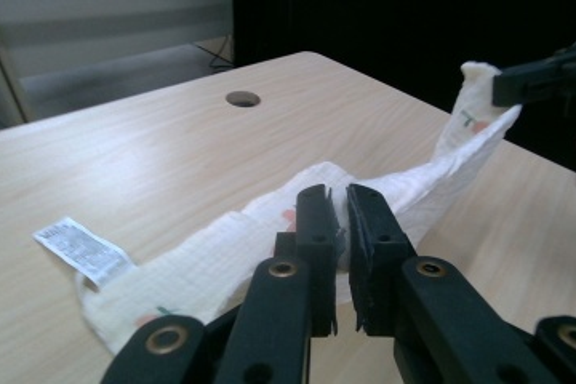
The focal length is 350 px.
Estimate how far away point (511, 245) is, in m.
0.355
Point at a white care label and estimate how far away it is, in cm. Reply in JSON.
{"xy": [100, 260], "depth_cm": 27.2}
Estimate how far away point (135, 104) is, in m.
0.444
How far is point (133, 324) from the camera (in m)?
0.239
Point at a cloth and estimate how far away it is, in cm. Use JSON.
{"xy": [192, 284], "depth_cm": 26.9}
